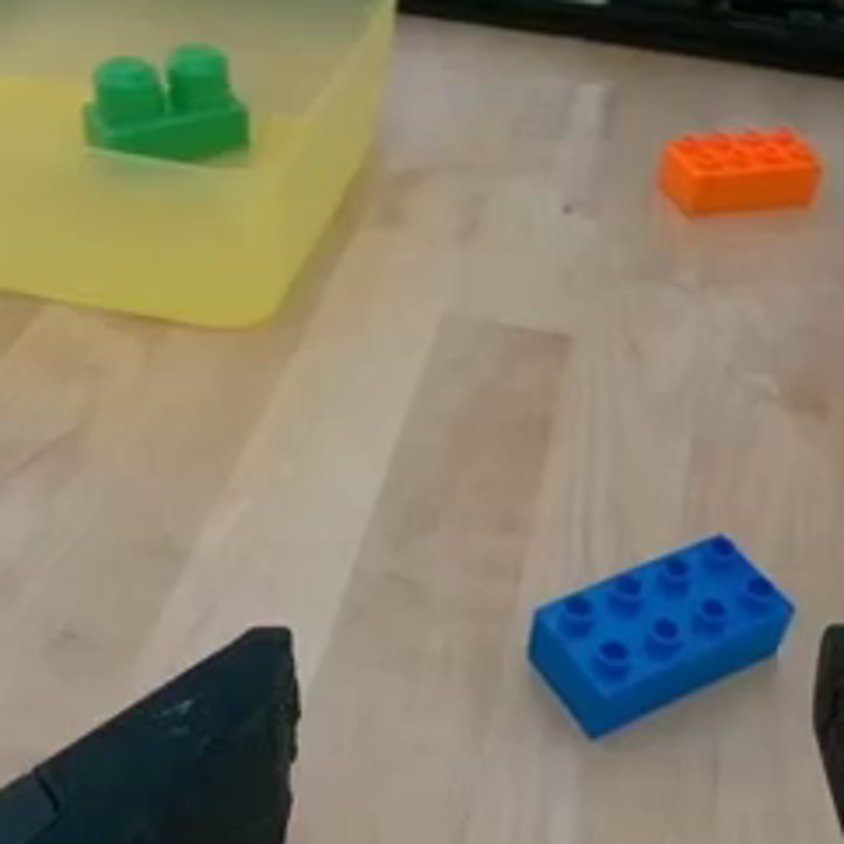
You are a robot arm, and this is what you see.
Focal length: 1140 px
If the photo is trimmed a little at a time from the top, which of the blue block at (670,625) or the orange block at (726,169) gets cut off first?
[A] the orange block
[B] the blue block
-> [A] the orange block
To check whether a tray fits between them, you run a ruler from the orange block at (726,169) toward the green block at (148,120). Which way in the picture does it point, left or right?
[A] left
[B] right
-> [A] left
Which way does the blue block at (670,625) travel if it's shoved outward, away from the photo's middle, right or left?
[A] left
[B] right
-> [B] right
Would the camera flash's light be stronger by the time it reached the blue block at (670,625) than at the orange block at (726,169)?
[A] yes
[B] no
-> [A] yes
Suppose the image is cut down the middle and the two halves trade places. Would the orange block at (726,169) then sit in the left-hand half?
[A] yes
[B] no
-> [A] yes
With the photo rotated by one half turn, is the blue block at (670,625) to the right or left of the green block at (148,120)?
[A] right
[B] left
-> [B] left
